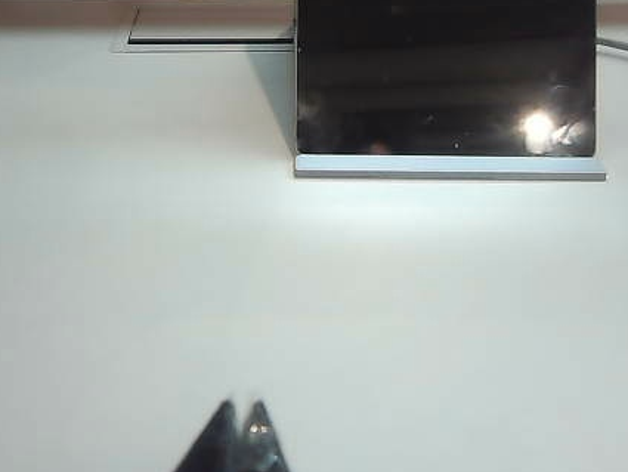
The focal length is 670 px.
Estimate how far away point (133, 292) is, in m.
0.330
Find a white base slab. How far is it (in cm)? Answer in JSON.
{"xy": [308, 166], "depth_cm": 42.4}
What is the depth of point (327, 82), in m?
0.442
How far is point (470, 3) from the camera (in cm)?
44.6
